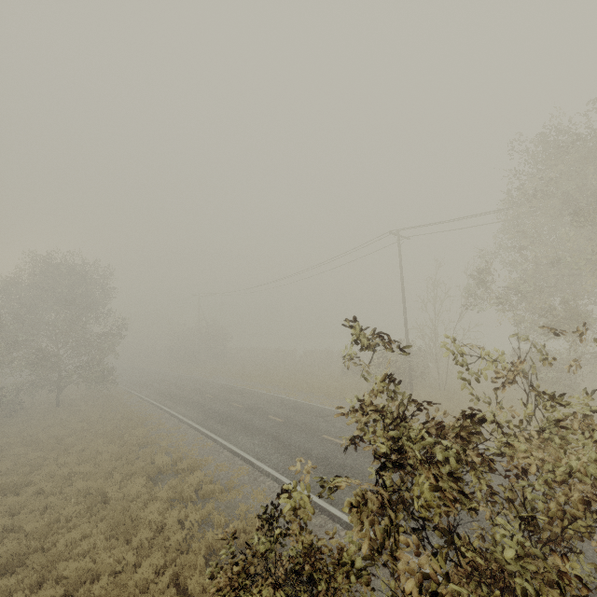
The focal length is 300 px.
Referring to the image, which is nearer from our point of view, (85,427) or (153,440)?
(153,440)

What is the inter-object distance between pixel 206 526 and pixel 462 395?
1711 cm

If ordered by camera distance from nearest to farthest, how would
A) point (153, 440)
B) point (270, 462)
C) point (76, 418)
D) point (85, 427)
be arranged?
1. point (270, 462)
2. point (153, 440)
3. point (85, 427)
4. point (76, 418)

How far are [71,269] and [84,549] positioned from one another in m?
23.7

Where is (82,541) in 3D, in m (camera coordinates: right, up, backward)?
(-6.73, -7.57, -9.30)

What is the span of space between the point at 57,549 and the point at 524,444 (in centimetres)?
1206

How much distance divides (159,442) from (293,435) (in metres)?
7.87

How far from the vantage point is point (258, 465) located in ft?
42.9

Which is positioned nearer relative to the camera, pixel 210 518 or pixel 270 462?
pixel 210 518

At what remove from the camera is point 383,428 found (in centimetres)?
417

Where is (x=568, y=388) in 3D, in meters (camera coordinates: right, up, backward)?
(15.10, -5.03, -16.69)

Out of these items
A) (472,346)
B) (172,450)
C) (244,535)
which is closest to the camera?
(472,346)

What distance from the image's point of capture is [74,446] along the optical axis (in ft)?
56.0

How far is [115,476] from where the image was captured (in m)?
12.8

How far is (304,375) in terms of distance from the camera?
31.8 m

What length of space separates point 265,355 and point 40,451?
3253 cm

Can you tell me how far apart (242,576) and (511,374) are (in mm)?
4923

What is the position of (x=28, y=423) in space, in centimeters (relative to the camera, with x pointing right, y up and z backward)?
(-2079, -966, -2298)

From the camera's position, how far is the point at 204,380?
3444cm

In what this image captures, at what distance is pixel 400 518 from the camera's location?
324 centimetres

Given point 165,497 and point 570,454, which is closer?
point 570,454

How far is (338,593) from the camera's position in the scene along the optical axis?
145 inches
